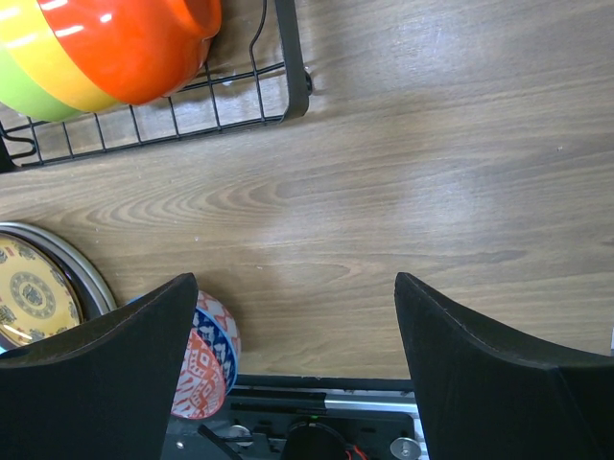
- In the image, does the gripper appear to the left of the orange bowl at (139, 48)?
a) Yes b) No
- b)
- In comparison with the orange bowl at (139, 48), is the glossy yellow bowl at (29, 38) positioned left or right in the photo?
a) left b) right
- a)
- To get the blue bowl at (207, 330) over to the green bowl at (22, 95), would it have to go right or left in the image?
a) right b) left
- b)
